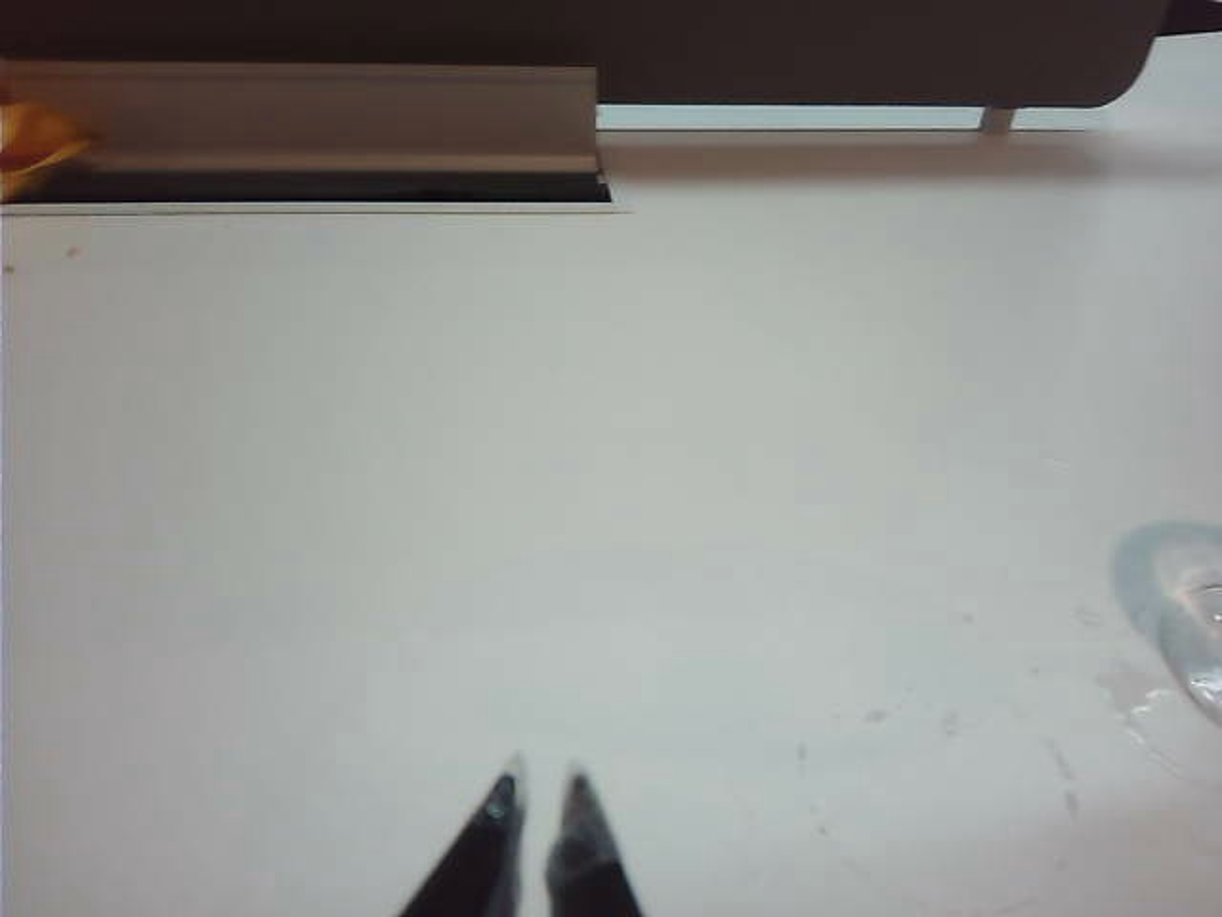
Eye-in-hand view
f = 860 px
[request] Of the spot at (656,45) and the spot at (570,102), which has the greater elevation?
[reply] The spot at (656,45) is higher.
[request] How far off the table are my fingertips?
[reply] The tips are 114 mm up.
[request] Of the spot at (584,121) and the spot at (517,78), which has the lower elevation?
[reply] The spot at (584,121) is lower.
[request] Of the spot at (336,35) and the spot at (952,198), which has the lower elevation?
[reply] The spot at (952,198) is lower.
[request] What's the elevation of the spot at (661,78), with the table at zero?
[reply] It's 35 mm up.
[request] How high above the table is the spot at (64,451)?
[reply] It's 0 mm up.
